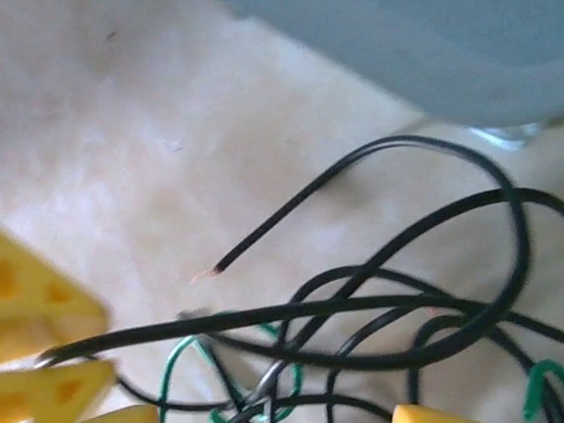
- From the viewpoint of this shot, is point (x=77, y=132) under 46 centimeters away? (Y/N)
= Y
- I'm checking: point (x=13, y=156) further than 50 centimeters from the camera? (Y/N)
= N
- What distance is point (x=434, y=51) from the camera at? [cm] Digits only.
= 7.8
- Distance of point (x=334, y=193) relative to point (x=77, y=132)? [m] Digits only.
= 0.116
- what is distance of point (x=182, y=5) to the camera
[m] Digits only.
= 0.200
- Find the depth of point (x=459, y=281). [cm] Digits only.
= 15.3
